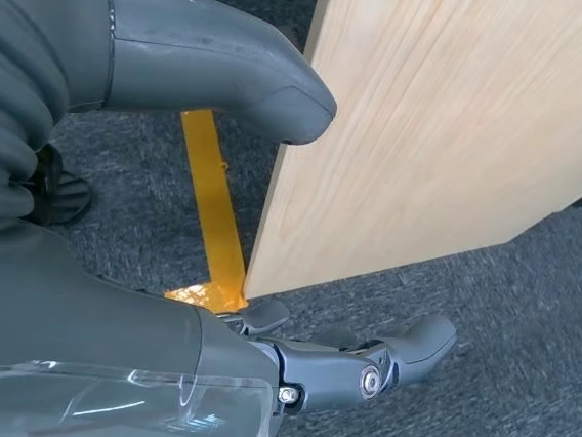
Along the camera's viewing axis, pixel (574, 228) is 94.2 cm out.
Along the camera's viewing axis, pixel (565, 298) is 86.6 cm out.
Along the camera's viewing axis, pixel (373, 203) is 54.6 cm out.
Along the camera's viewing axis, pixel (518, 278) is 87.5 cm out.
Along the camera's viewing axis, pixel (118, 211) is 84.8 cm out.
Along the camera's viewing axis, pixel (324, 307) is 81.0 cm out.
